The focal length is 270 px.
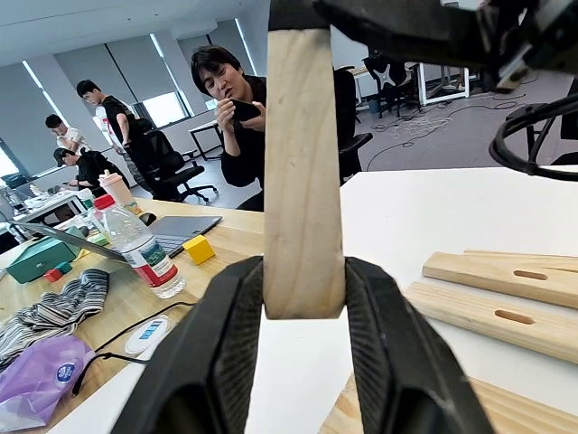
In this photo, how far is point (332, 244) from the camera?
0.310ft

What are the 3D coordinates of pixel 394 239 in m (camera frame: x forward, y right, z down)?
(0.473, 0.165, 0.000)

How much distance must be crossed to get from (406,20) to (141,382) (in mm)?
128

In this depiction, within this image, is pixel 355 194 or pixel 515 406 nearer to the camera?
pixel 515 406

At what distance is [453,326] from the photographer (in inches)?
12.14

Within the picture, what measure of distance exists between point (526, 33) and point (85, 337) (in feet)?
2.383

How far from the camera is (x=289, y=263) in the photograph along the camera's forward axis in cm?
9.4

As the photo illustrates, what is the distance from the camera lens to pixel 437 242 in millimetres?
433

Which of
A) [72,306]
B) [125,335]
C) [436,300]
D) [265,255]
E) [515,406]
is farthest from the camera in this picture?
[72,306]

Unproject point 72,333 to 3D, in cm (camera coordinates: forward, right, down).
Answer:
(56.7, -46.9, 19.5)

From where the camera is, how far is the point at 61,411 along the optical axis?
1.310 feet

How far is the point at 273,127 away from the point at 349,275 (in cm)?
6.2

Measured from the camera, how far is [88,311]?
608 mm

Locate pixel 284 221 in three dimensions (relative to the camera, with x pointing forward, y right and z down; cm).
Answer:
(9.6, -0.5, -0.6)

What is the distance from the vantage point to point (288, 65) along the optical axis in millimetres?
106

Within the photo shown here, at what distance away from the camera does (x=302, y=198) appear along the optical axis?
9.8 centimetres

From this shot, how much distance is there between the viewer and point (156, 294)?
0.569 meters

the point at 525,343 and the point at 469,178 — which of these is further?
the point at 469,178

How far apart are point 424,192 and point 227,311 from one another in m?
0.596

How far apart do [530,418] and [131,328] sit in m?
0.585

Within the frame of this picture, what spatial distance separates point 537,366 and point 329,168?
29.3 centimetres

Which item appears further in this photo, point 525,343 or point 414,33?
point 525,343

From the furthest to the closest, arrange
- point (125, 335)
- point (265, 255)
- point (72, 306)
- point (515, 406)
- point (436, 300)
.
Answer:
point (72, 306), point (125, 335), point (436, 300), point (515, 406), point (265, 255)
